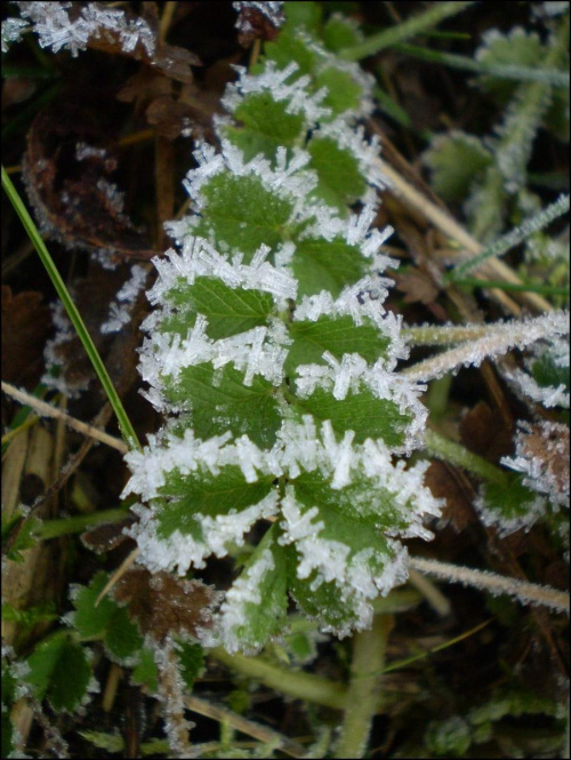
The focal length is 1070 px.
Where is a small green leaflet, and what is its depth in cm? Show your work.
Position in the image: (105, 620)
Edge pixels: (79, 586), (133, 656)
Size in pixels = √((133 - 79)² + (656 - 586)²) = 88 px
Real size ≈ 1.0 cm
Distance from the camera = focal length · real size / size in pixels = 1070 · 1.0 / 88 = 12.2 cm
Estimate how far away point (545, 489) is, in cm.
12.9
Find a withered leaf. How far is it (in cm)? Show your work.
Position in the image: (78, 184)
Edge pixels: (43, 110), (115, 260)
Size in pixels = √((115 - 43)² + (260 - 110)²) = 166 px
Real size ≈ 2.1 cm
Distance from the camera = focal length · real size / size in pixels = 1070 · 2.1 / 166 = 13.5 cm
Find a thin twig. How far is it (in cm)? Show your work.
Position in the image: (464, 241)
Edge pixels: (377, 159), (548, 310)
Size in pixels = √((548 - 377)² + (310 - 159)²) = 228 px
Real size ≈ 3.3 cm
Distance from the camera = focal length · real size / size in pixels = 1070 · 3.3 / 228 = 15.5 cm
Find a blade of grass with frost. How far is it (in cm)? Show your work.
Position in the image: (488, 68)
Edge pixels: (394, 47), (568, 81)
Size in pixels = √((568 - 394)² + (81 - 47)²) = 177 px
Real size ≈ 2.6 cm
Distance from the camera = focal length · real size / size in pixels = 1070 · 2.6 / 177 = 15.7 cm
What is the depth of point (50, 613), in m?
0.131
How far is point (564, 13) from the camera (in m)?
0.163
